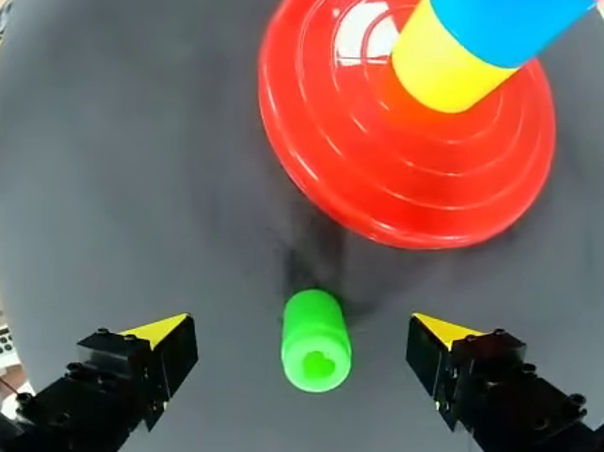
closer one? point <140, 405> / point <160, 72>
Point <140, 405>

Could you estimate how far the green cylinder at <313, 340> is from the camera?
3.4 inches

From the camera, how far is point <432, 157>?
4.5 inches

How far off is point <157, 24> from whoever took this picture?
5.5 inches

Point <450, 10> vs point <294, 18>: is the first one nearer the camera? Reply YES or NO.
YES

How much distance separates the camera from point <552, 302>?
5.4 inches

